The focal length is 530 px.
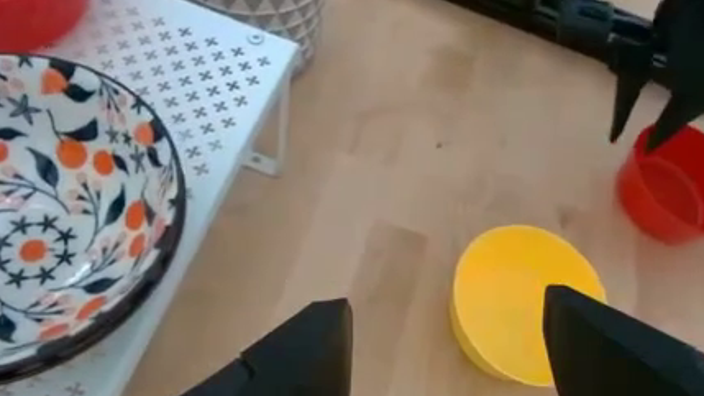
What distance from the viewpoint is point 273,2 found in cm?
40.0

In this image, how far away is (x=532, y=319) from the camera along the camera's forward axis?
1.340 feet

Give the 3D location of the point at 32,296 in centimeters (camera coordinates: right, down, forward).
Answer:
(-12.2, 3.8, 21.1)

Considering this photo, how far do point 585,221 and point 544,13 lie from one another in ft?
0.813

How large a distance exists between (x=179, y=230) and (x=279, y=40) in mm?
175

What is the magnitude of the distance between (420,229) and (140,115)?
0.275 meters

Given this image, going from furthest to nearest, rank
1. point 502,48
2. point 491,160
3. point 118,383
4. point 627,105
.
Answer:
point 502,48, point 491,160, point 627,105, point 118,383

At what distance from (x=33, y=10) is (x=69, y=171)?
0.303ft

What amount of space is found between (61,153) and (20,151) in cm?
1.5

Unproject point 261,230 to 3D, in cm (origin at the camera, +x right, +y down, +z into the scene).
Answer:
(-6.9, 2.5, 41.7)

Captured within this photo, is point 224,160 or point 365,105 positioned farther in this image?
point 365,105

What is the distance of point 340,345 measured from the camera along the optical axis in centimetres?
9.0

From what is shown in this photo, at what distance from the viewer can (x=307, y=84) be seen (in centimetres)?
49.5

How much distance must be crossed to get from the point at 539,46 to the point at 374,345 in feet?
1.266

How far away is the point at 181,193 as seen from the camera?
0.193 metres

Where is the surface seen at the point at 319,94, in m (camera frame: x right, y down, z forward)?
(-0.029, -0.094, 0.491)

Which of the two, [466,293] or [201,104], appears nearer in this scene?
[201,104]

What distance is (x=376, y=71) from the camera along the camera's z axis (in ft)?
1.699

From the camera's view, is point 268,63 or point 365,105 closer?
point 268,63

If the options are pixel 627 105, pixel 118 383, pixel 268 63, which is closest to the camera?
pixel 118 383

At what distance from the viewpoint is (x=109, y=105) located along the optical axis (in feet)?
0.706

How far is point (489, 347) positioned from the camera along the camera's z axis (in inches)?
15.30

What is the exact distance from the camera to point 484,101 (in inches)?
20.60
